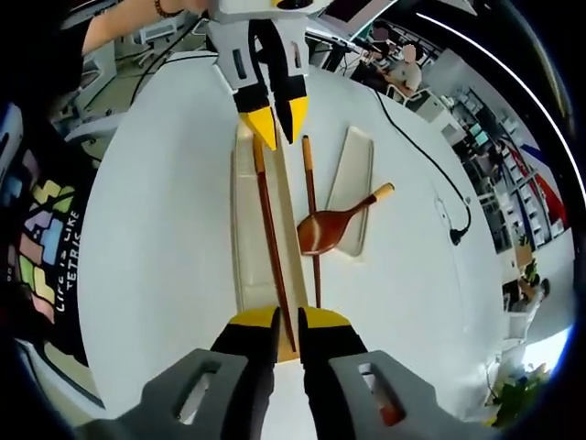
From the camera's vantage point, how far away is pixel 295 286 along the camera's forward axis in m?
0.166

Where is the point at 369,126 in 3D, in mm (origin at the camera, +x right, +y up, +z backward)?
(166, 196, -349)

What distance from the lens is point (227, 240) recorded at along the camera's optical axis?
6.46 inches

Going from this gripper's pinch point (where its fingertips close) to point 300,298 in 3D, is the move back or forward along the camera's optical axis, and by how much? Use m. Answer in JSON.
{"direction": "forward", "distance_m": 0.033}

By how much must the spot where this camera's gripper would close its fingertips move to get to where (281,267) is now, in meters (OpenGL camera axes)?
(-0.020, 0.012, -0.042)

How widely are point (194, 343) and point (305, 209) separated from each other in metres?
0.169

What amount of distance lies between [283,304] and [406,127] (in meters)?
0.569

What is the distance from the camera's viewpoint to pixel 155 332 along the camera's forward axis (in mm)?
109

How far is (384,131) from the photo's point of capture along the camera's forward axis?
367 mm

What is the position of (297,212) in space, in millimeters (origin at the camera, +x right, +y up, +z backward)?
(7, 7, -201)

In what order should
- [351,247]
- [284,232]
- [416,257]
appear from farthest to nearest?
1. [416,257]
2. [351,247]
3. [284,232]

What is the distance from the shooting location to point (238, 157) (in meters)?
0.205

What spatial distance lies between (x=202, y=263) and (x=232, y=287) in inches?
1.26

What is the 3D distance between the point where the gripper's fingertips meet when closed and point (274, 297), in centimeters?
4.1

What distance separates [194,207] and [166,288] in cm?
7.9

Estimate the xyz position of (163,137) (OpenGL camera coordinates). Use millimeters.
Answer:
(-155, 100, -183)

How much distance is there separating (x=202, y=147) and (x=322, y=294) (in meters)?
0.204

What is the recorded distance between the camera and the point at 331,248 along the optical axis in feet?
0.641

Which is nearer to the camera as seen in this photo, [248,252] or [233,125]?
[248,252]

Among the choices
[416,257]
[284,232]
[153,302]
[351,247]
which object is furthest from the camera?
[416,257]

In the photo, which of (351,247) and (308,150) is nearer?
(351,247)

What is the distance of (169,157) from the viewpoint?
176 mm

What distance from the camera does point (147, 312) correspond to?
0.113 meters

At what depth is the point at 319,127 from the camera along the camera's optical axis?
0.917 ft

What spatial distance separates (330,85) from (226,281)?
0.474 m

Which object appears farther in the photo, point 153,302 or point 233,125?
point 233,125

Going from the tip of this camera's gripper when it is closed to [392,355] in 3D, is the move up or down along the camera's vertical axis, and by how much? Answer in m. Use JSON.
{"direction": "down", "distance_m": 0.107}
